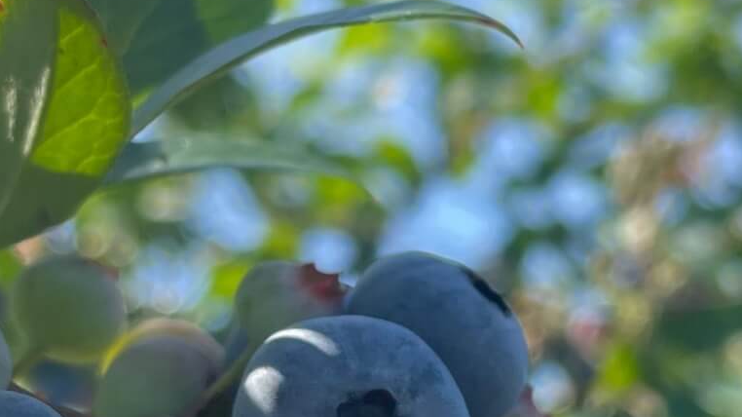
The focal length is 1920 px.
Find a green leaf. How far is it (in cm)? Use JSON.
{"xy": [294, 32], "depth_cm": 13.2}
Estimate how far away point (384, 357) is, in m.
0.125
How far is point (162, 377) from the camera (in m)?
0.141
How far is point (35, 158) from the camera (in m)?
0.135
